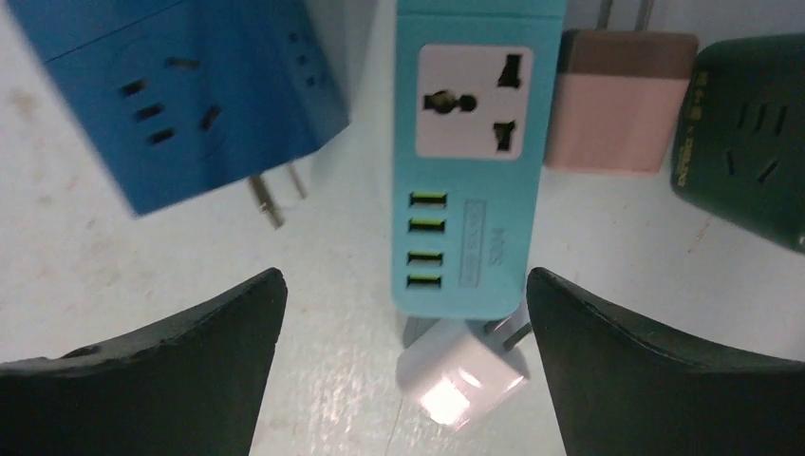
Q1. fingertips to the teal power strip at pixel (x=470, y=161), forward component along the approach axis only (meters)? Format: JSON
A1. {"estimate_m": 0.020}

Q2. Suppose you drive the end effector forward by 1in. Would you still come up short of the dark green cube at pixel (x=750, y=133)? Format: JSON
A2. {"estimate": false}

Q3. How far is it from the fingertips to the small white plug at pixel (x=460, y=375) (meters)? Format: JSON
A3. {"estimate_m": 0.053}

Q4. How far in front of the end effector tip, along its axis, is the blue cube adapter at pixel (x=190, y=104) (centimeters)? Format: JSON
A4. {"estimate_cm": 0.8}

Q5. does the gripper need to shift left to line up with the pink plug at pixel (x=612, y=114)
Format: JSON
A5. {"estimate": false}

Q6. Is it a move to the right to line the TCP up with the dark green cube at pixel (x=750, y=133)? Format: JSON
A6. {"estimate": true}

